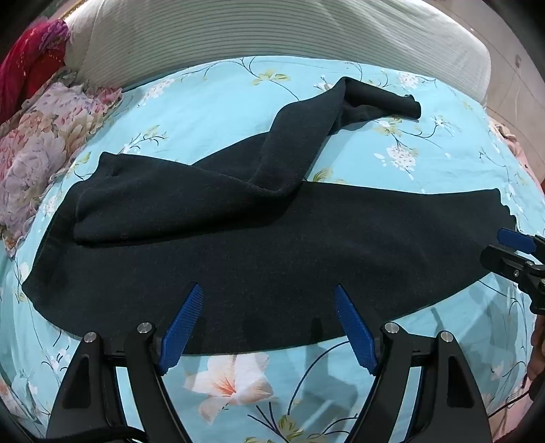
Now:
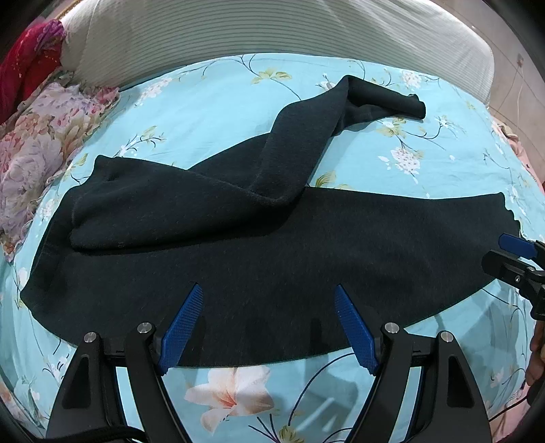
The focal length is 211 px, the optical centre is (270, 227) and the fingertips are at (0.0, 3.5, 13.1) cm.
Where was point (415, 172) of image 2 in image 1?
[411, 169]
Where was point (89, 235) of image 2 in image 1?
[92, 227]
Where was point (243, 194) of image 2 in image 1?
[243, 186]
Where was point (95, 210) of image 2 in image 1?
[98, 204]
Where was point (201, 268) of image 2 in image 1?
[201, 258]
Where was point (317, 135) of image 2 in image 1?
[314, 132]
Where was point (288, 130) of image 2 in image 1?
[286, 127]
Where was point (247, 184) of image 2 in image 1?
[247, 178]
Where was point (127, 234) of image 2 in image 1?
[129, 225]
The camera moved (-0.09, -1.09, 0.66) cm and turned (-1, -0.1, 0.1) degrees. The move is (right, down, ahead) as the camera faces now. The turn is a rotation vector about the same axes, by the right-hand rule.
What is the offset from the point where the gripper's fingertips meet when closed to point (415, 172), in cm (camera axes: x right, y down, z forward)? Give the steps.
In image 1: (411, 169)
Lens distortion: too large to triangulate
Estimated depth ≈ 22.5 cm
Right of the camera ≈ 19.4 cm
Down from the camera ≈ -7.3 cm
From the fingertips = (right, down, depth) − fingertips = (19.4, -7.3, 22.5) − (0.0, 3.5, 13.1) = (19.4, -10.8, 9.4) cm
Between the fingers? no
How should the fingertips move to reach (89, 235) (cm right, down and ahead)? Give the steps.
In image 1: (92, 227)
Lens distortion: too large to triangulate
Estimated depth ≈ 17.0 cm
Right of the camera ≈ -20.2 cm
Down from the camera ≈ 0.9 cm
From the fingertips = (right, down, depth) − fingertips = (-20.2, 0.9, 17.0) − (0.0, 3.5, 13.1) = (-20.2, -2.6, 3.9) cm
Between the fingers? no
